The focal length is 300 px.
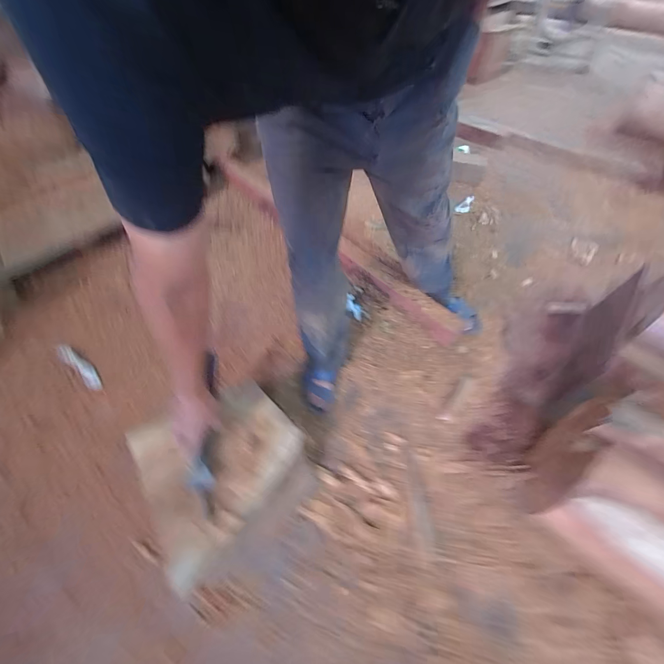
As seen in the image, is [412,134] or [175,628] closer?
[412,134]

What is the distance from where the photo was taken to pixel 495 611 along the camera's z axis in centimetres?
62.3

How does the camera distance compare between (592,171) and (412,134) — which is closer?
(412,134)

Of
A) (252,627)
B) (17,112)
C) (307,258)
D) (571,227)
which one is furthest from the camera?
(571,227)

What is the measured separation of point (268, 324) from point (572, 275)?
125.8 cm

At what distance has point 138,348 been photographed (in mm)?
1038

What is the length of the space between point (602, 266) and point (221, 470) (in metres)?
1.65

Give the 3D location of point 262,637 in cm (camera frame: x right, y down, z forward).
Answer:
(-14.8, 64.7, 62.5)

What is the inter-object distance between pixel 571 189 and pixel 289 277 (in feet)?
5.22

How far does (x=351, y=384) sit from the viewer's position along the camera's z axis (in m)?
0.94

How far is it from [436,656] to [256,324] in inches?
38.28

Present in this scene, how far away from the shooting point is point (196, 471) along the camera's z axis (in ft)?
1.93

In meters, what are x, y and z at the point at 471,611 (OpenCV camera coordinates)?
(0.298, 0.595, 0.630)

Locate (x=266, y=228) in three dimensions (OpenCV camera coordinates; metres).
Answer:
(-0.302, -0.478, 1.357)

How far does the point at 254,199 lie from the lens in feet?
4.52

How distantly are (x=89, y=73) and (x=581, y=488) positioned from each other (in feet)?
2.52

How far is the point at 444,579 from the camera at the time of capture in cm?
66.1

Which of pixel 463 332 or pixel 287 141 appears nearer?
pixel 287 141

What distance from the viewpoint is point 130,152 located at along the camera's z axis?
9.80 inches

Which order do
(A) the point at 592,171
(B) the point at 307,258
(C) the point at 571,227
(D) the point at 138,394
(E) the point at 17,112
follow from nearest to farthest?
1. (B) the point at 307,258
2. (D) the point at 138,394
3. (E) the point at 17,112
4. (C) the point at 571,227
5. (A) the point at 592,171

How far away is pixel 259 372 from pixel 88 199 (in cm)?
104.3

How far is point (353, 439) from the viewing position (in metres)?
0.84

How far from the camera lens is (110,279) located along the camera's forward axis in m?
1.20
